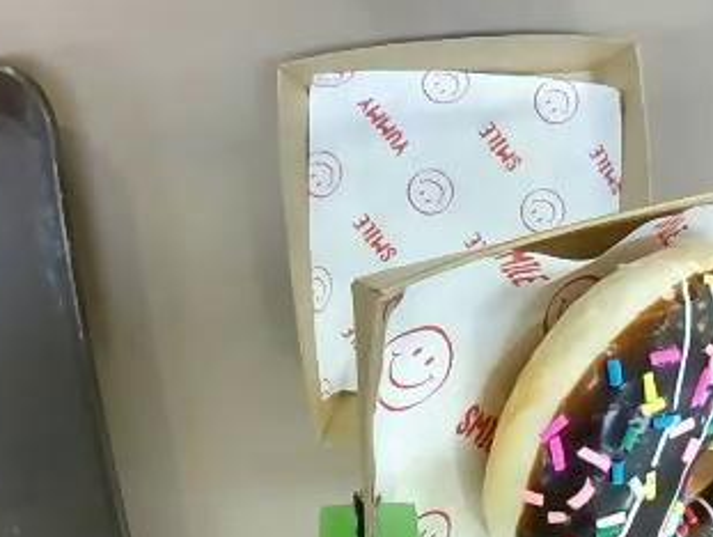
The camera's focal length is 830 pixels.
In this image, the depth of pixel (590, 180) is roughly 32 cm.
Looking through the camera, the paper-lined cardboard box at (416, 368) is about 14 cm away.
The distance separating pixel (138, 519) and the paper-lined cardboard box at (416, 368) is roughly 25 cm.
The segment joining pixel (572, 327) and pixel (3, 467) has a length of 29 cm.
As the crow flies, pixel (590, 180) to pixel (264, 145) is 13 cm.
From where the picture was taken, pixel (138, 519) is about 35 cm away.
